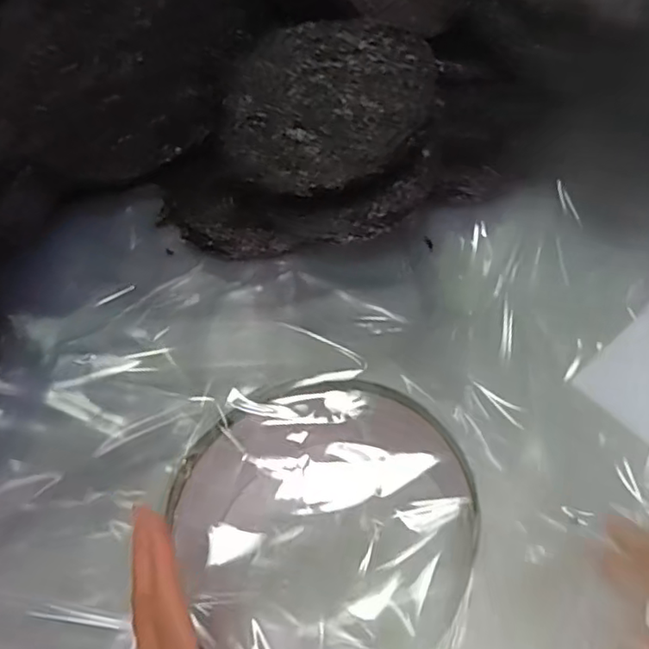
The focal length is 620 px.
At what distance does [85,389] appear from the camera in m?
0.577

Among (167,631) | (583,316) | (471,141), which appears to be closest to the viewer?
(167,631)

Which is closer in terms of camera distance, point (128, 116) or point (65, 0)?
point (65, 0)

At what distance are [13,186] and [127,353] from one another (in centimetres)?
21.1

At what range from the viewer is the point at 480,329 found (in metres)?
0.537

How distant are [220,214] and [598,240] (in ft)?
1.250

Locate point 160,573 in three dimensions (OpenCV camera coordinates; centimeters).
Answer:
(-8.6, 13.2, 35.2)

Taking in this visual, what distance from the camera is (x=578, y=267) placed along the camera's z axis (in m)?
0.587

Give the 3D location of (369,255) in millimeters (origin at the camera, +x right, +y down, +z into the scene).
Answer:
(45, -69, 615)

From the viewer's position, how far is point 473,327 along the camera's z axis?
0.541 m

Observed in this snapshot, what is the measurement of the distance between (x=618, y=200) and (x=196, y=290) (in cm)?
44.2

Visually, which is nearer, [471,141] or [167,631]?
[167,631]

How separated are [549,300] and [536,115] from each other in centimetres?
22.5

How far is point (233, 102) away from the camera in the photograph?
0.611 m

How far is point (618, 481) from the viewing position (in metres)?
0.461

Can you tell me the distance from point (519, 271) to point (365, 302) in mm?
155

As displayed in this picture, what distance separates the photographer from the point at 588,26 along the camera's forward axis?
2.100ft

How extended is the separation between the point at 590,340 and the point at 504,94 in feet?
0.973

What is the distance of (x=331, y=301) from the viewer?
1.921ft

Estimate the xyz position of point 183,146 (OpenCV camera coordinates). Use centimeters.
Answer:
(-15.2, -19.4, 67.8)

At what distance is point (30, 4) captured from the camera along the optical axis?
23.01 inches

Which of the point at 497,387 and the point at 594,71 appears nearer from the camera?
the point at 497,387

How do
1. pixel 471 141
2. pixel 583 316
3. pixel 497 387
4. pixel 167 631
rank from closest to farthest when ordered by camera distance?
1. pixel 167 631
2. pixel 497 387
3. pixel 583 316
4. pixel 471 141
